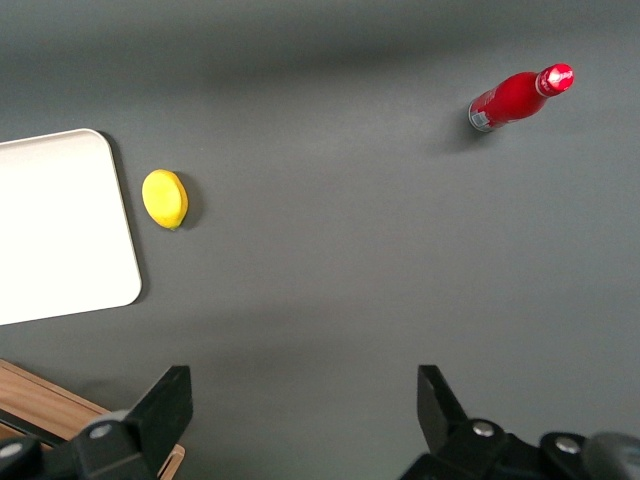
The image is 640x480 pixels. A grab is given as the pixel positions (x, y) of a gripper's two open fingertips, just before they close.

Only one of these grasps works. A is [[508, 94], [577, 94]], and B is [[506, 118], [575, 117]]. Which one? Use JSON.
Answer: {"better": "A", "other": "misses"}

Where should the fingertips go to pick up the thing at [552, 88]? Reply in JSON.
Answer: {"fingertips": [[527, 66], [544, 111]]}

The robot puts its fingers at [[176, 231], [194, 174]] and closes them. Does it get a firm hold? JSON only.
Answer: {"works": false, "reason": "slips"}

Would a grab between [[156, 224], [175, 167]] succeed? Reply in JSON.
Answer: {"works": true}

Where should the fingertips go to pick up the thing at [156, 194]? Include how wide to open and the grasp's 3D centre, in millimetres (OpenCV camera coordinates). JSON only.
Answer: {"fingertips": [[138, 191], [192, 173]], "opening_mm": 85, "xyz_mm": [-234, -85, 565]}

